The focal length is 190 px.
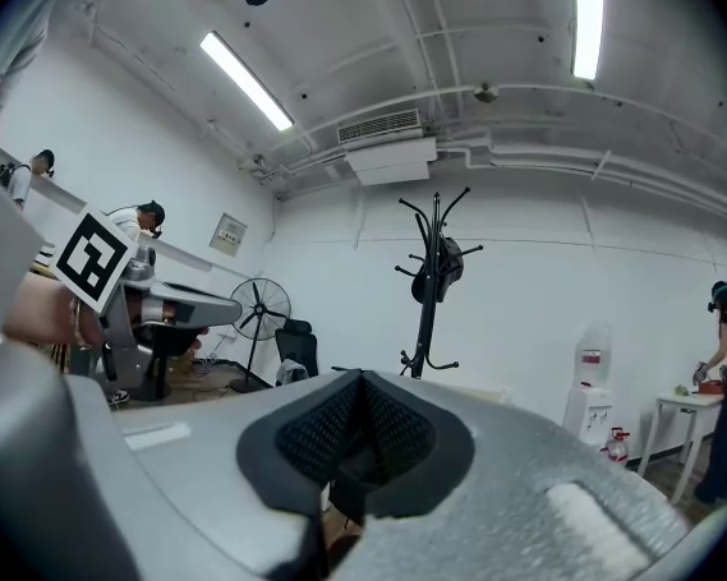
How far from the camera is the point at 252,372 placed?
2348 millimetres

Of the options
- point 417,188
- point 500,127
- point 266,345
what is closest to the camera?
point 500,127

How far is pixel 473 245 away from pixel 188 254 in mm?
3349

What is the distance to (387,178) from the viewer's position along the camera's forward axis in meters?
1.976

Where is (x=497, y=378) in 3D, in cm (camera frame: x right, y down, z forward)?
(107.3, 72.3, 130.8)

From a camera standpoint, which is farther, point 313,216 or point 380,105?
point 313,216

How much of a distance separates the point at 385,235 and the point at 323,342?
1.366m

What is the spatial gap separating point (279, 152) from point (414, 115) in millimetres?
1890

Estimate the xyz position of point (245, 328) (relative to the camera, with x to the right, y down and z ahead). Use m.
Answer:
(-1.429, 0.482, 2.128)

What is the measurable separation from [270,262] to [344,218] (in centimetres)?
133.6

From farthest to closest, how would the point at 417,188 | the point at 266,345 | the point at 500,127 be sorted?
the point at 266,345 → the point at 417,188 → the point at 500,127

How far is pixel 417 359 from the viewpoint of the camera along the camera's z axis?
1.993 ft

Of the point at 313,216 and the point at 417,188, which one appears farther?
the point at 313,216

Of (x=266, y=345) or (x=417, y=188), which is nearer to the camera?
(x=417, y=188)

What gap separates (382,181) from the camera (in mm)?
2045

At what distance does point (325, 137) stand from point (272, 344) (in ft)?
8.783

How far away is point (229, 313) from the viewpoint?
0.578 feet

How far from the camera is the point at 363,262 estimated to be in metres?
2.114

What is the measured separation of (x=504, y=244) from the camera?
1.532 meters

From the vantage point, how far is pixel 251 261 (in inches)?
108.60

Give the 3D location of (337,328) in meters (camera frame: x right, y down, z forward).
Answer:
(-0.271, 0.409, 2.024)

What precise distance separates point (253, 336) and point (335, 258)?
1.422 m

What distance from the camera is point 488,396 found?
1.182m
